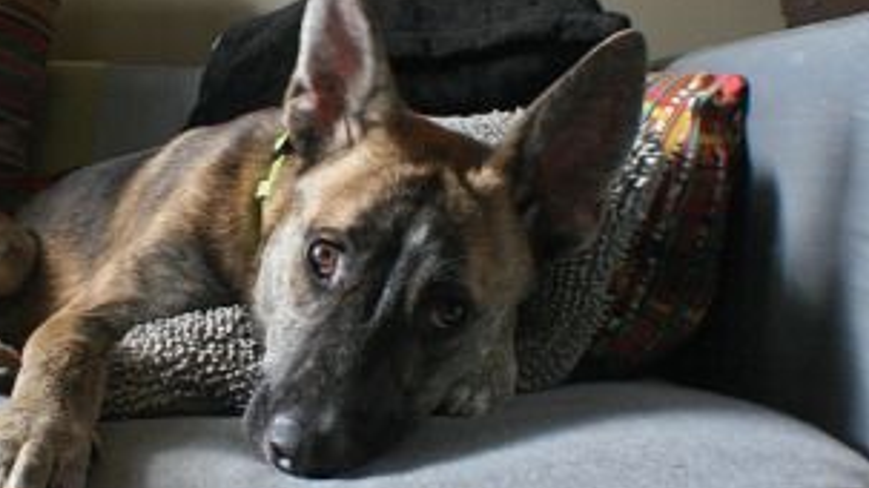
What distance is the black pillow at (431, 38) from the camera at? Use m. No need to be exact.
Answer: Approximately 1.2 m.
